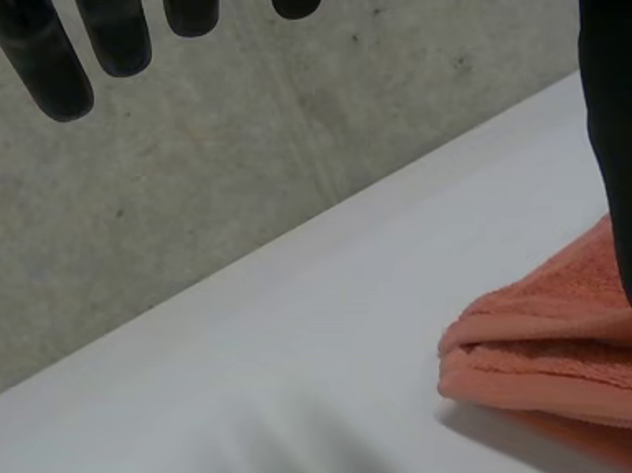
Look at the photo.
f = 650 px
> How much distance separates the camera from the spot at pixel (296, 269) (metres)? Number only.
0.553
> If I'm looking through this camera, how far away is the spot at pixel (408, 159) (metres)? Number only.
0.751
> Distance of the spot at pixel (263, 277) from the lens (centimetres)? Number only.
57.9
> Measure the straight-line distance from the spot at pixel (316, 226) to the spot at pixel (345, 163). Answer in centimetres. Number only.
9.5
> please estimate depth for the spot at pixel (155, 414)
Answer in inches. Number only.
15.6
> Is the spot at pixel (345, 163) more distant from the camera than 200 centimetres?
no
